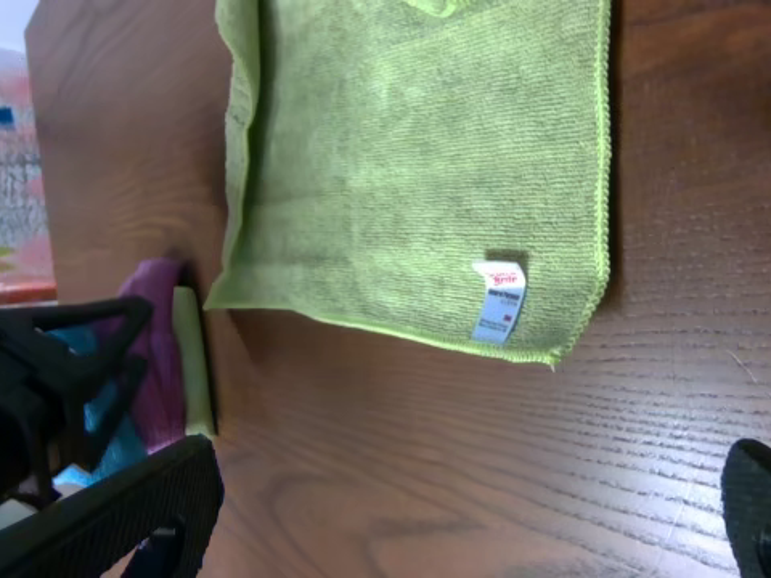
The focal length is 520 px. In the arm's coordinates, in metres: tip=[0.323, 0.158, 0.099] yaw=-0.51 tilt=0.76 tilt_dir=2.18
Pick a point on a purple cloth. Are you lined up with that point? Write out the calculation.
Purple cloth: at (156, 411)
Spot straight below the gripper: (675, 360)
Offset right in the picture ≈ -0.369 m
Offset up in the picture ≈ -0.100 m
Picture right, in the arm's axes = (cos(yaw), sin(yaw)) = (cos(-0.51), sin(-0.51)) = (0.873, -0.488)
Picture up, in the arm's axes = (-sin(yaw), cos(yaw)) = (0.488, 0.873)
Move = offset right × picture right + offset up × picture up = -0.369 × (0.873, -0.488) + (-0.100) × (0.488, 0.873) = (-0.371, 0.093) m
New position = tip + move = (0.323, 0.158) + (-0.371, 0.093) = (-0.048, 0.251) m
Distance to move = √((-0.371)² + 0.093²) = 0.382 m
Lined up (within 0.02 m)? 0.382 ≥ 0.02, so no
